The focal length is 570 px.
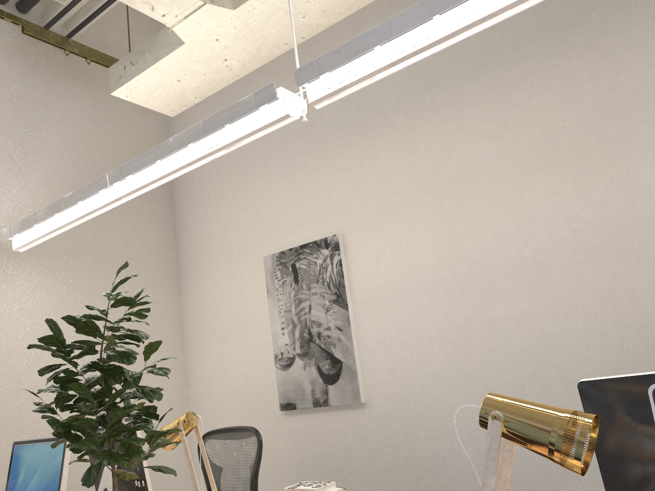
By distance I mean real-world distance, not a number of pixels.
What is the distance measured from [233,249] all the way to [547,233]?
2540 mm

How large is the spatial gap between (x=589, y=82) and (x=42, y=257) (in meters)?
3.82

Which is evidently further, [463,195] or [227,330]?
[227,330]

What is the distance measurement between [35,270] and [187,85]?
1.85 m

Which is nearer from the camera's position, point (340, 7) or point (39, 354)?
point (340, 7)

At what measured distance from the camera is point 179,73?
3.19 meters

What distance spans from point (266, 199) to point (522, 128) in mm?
2065

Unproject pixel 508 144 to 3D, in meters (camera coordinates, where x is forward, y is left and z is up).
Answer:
(3.42, -1.09, 0.66)

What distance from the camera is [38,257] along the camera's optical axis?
4129mm

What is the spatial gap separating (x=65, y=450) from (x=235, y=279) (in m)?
2.42

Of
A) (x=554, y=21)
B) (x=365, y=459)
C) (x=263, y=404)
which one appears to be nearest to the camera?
(x=554, y=21)

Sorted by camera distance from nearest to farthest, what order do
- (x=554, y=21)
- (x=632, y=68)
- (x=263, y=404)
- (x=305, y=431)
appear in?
(x=632, y=68)
(x=554, y=21)
(x=305, y=431)
(x=263, y=404)

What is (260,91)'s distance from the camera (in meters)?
2.36

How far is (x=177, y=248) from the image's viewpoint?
518 cm

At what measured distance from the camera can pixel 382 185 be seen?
3.93m

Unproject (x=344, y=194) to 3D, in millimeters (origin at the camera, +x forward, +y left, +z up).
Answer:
(4116, -123, 437)

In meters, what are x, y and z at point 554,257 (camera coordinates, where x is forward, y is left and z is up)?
(3.20, -1.28, -0.02)

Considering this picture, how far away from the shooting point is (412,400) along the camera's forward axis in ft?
11.9

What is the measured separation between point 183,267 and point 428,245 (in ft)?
7.94

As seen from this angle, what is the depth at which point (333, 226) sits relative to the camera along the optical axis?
415 centimetres

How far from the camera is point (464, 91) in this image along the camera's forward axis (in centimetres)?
364

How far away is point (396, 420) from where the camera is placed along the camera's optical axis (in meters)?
3.68
